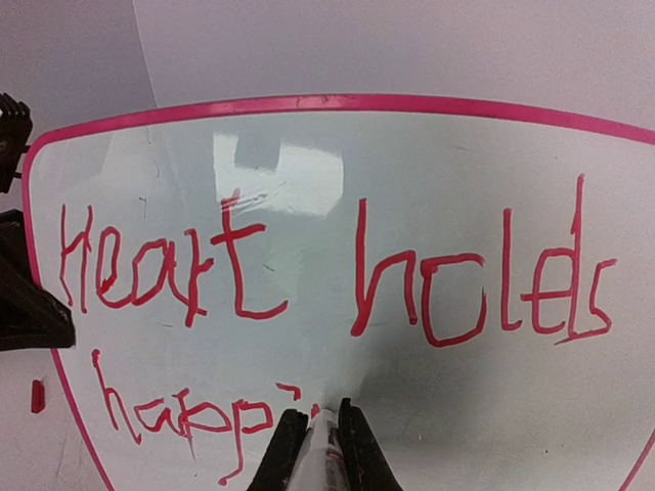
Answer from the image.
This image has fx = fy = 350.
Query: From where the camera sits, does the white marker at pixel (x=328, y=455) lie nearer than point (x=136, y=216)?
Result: Yes
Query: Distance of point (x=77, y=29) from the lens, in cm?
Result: Approximately 45.5 cm.
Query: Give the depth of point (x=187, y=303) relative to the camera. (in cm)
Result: Roughly 13.3 cm.
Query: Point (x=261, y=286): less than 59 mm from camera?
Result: No
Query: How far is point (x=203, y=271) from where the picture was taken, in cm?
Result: Approximately 12.9 cm.
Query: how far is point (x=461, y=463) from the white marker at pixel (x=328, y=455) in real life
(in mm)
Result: It comes to 103 mm.
